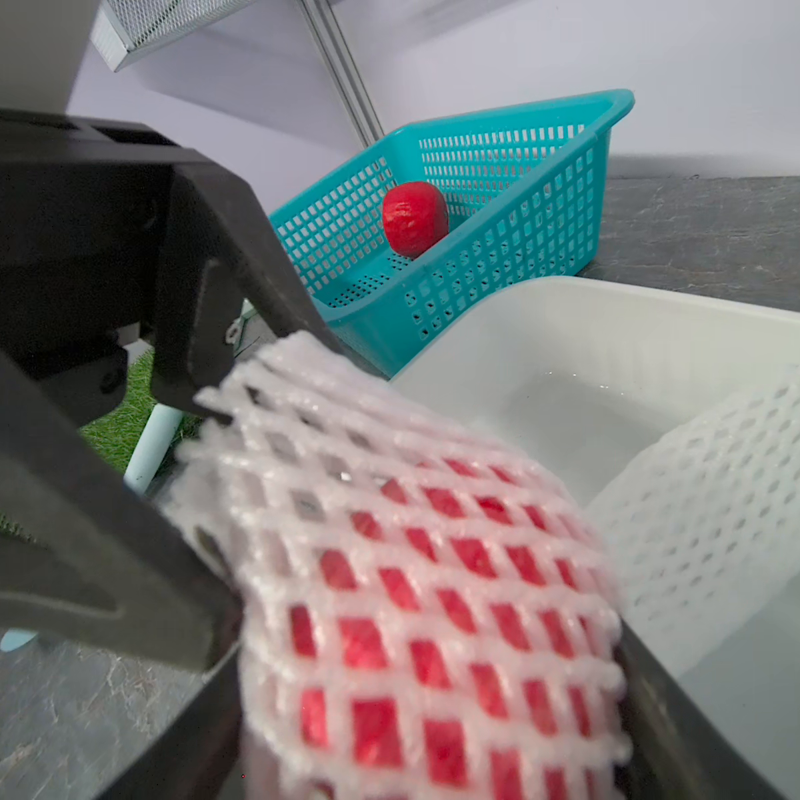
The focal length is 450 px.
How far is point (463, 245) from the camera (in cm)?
25.6
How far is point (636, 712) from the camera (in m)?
0.063
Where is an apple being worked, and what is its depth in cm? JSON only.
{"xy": [416, 215], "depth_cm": 45.9}
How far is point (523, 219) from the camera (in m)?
0.287
